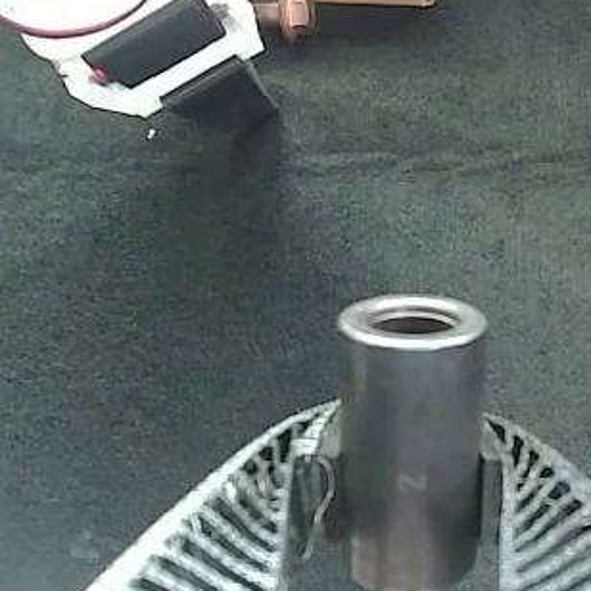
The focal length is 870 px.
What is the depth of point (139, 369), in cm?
27.5
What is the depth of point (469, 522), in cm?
12.0
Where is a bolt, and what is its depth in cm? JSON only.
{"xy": [290, 18], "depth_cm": 29.6}
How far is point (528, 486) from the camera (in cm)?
11.3
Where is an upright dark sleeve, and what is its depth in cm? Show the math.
Position in the image: (413, 436)
Edges: (338, 443), (479, 447)
Span in the image = √((479 - 338)² + (447 - 443)²) = 141 px
Actual span ≈ 1.9 cm
Depth = focal length · actual span / span in the image = 870 · 1.9 / 141 = 11.7 cm
